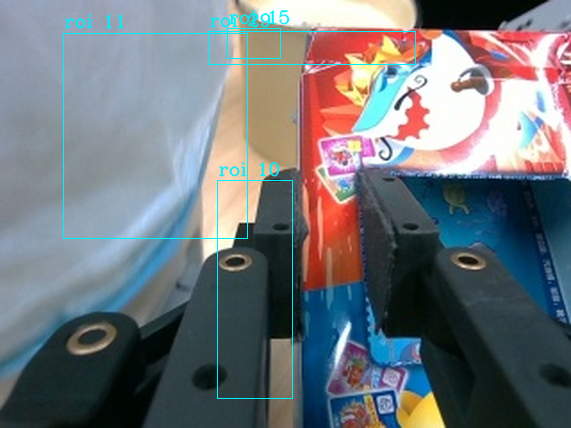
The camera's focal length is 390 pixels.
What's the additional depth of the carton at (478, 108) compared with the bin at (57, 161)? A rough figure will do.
30 mm.
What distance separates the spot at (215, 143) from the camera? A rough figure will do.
364 mm.
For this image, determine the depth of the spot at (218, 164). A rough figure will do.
345 mm.
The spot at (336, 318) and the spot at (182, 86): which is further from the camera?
The spot at (182, 86).
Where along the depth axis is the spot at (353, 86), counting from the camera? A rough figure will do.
106 mm.
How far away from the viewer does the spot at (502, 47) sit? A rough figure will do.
112 mm.
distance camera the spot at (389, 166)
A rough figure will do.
98 mm.
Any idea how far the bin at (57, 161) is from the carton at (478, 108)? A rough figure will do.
102 mm.
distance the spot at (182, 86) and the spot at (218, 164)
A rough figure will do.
235 mm.
